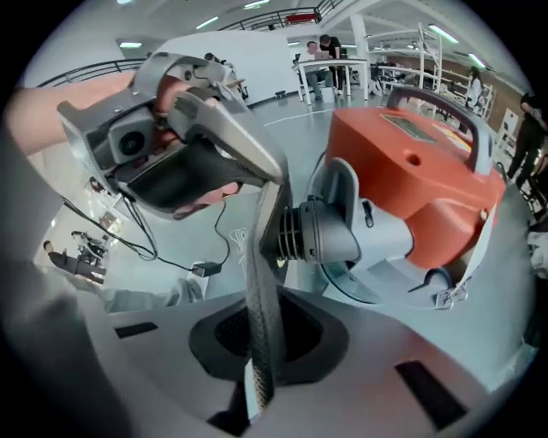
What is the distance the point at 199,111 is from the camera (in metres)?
0.077

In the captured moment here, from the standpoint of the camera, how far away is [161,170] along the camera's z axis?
9.3 cm

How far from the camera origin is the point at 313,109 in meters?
1.534

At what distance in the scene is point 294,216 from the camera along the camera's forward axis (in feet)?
0.390

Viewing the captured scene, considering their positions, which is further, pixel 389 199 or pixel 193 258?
pixel 193 258

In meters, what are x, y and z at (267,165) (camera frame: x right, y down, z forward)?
(-0.005, -0.048, 0.104)

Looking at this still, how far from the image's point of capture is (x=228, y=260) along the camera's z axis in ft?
1.710

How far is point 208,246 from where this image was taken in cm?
59.5

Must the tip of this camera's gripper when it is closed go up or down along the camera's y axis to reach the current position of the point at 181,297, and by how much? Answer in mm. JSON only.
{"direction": "down", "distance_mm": 183}

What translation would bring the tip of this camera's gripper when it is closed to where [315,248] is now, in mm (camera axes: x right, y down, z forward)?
(43, -31, 1)

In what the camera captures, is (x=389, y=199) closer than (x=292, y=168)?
Yes

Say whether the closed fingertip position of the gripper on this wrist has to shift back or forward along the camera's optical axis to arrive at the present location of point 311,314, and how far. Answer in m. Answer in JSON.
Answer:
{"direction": "back", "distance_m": 0.056}

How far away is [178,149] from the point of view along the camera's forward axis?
10.0 cm

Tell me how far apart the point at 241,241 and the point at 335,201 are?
49.5cm

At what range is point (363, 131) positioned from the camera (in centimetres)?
9.0

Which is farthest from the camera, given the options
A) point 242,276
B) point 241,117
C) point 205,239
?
point 205,239

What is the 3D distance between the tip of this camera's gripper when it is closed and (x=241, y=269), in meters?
0.412

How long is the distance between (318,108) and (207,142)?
2303 mm

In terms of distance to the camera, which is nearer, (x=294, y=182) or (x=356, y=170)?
(x=356, y=170)

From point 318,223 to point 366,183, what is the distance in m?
0.050

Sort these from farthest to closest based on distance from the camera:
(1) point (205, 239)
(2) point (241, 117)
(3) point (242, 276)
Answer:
(1) point (205, 239)
(3) point (242, 276)
(2) point (241, 117)

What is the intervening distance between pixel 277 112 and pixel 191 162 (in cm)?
255.2

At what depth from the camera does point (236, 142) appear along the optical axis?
0.094 m

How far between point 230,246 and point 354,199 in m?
0.548

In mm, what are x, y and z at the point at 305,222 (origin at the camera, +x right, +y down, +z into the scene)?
(28, 0, 111)

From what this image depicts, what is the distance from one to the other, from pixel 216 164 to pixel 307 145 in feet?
3.401

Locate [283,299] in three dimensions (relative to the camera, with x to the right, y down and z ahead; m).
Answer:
(0.006, 0.044, 0.068)
